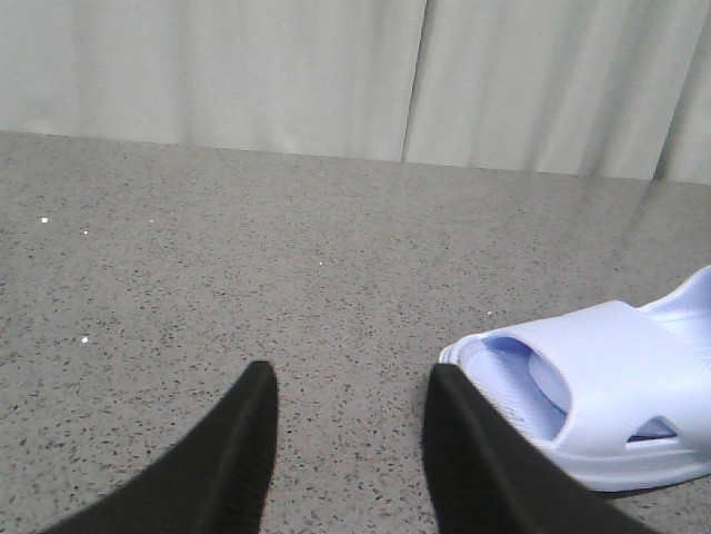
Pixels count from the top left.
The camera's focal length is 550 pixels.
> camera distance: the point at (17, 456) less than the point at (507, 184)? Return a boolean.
True
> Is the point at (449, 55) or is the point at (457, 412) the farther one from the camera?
The point at (449, 55)
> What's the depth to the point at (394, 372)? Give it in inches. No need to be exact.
12 inches
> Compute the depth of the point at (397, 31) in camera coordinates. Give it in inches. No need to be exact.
24 inches
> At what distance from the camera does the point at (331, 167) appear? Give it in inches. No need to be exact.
24 inches
